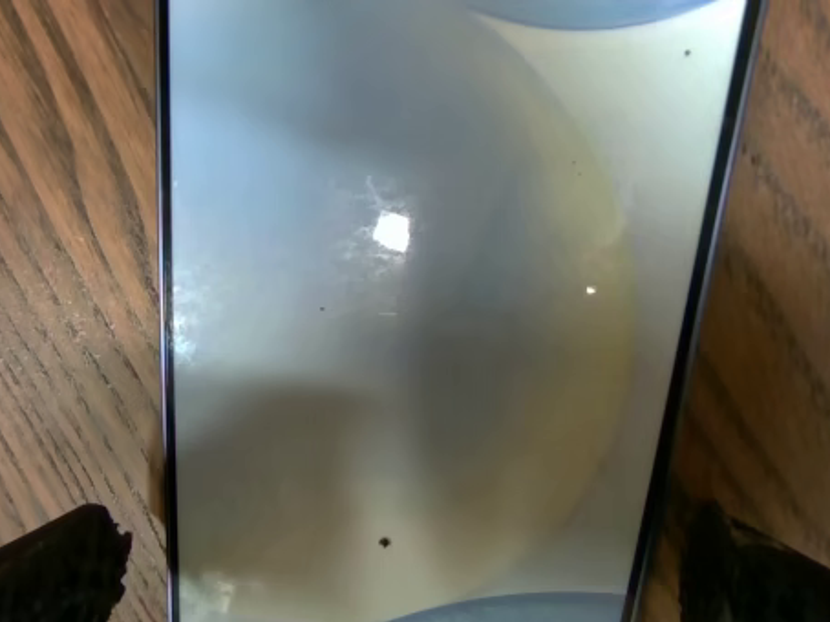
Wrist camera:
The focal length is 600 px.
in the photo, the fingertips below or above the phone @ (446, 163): below
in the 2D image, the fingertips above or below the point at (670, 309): below
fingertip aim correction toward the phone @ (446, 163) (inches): 0.2 right, 2.2 up
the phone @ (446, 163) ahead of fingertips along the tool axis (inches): 0.5
